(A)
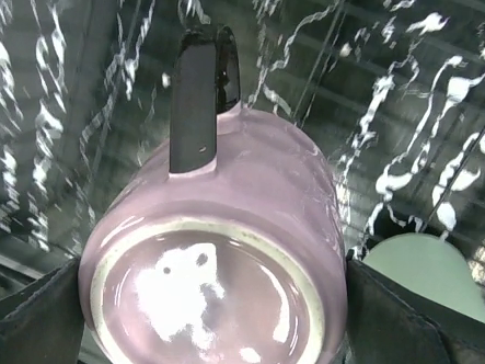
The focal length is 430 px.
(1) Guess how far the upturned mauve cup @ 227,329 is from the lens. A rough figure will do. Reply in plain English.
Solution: About 5 inches from the camera.
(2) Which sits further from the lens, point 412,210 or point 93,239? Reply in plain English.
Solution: Point 412,210, by depth.
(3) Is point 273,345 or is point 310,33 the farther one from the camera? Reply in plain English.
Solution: The farther one is point 310,33.
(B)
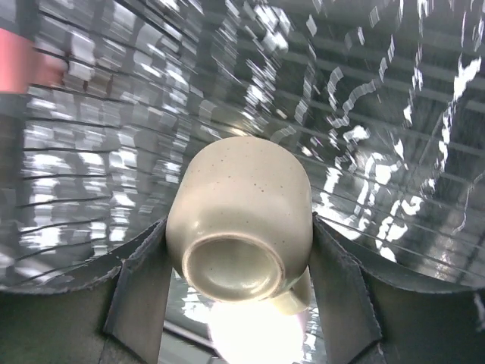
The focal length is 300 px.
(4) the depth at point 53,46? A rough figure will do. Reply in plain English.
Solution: 15 inches or so.
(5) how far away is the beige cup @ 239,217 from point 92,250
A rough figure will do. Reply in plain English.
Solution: 16 inches or so.
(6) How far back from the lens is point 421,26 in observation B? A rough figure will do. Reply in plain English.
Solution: 11 inches.
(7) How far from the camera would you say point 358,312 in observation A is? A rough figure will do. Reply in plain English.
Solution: The depth is 5 inches.
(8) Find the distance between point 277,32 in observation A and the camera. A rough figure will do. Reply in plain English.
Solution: The camera is 12 inches from point 277,32 in observation A.
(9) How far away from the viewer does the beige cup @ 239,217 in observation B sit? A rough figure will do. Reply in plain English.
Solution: The depth is 4 inches.
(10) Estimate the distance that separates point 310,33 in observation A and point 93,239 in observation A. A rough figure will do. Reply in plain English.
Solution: Just about 10 inches.
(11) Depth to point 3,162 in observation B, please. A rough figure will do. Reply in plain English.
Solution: Around 18 inches.
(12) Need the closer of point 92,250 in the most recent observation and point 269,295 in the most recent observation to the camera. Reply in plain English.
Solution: The nearer one is point 269,295 in the most recent observation.
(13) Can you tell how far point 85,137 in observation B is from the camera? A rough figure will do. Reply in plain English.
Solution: About 16 inches.
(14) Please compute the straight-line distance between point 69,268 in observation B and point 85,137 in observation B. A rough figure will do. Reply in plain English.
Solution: That's roughly 8 inches.
